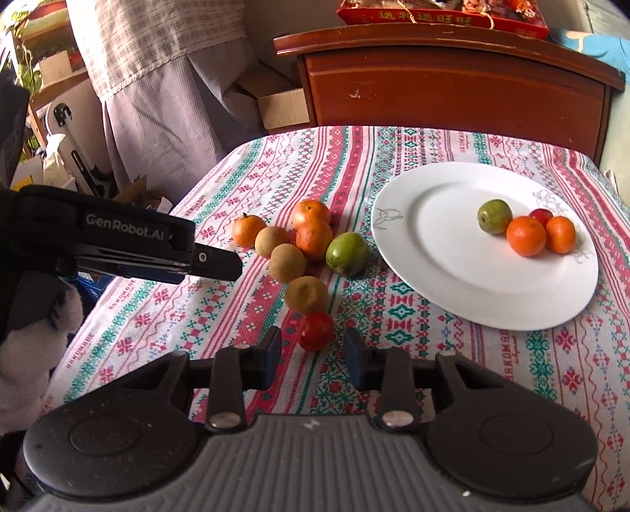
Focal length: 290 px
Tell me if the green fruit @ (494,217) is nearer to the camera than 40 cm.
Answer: yes
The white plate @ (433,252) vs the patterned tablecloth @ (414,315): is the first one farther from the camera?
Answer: yes
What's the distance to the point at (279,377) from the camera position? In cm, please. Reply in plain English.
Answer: Its depth is about 16 cm.
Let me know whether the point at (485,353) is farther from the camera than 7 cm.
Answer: yes
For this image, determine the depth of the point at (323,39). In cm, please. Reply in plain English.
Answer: Close to 29 cm.
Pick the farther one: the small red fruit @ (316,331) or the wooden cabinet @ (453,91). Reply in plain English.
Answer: The wooden cabinet, I'd say.
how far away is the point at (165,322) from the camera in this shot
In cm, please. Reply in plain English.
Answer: Its depth is about 21 cm.
